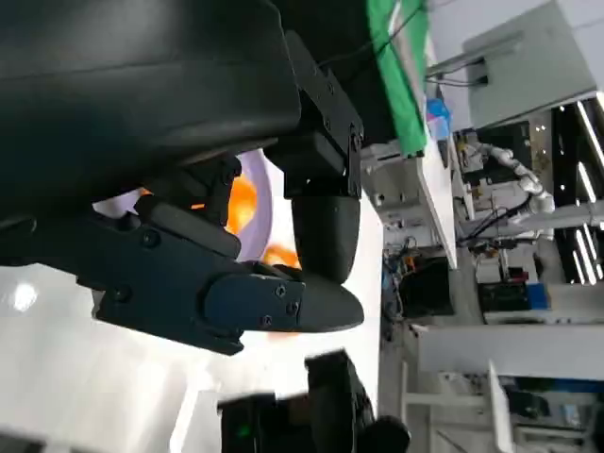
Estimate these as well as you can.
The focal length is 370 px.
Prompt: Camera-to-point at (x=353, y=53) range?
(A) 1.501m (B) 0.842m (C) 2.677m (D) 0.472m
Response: B

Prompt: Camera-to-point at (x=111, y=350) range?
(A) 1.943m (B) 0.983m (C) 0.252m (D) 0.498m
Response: C

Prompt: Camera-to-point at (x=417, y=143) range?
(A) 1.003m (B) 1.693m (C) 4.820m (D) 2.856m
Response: A

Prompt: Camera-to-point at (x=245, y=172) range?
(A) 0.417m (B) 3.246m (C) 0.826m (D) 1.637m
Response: A

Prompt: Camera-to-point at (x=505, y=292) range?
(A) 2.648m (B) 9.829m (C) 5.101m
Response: C

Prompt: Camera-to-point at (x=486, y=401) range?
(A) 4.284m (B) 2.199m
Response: B

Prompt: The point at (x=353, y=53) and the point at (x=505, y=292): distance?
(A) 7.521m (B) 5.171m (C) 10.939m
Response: B

